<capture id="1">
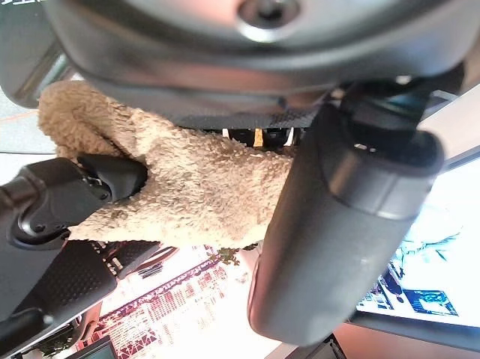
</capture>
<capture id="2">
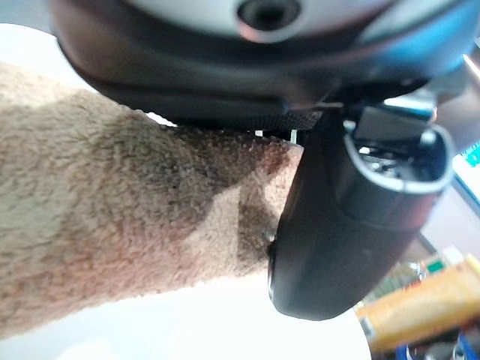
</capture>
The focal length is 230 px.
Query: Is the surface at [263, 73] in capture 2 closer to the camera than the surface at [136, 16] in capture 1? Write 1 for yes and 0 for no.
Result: 1
